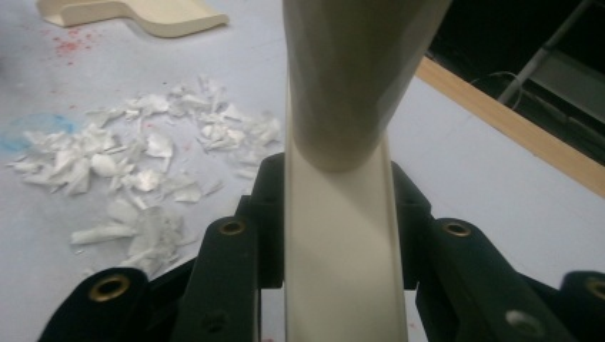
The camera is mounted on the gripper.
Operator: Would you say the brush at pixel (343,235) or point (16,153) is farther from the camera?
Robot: Point (16,153).
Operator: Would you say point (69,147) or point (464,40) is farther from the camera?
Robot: Point (464,40).
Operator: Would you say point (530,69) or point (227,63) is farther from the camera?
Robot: Point (530,69).
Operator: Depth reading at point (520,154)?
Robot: ~13.5 inches.
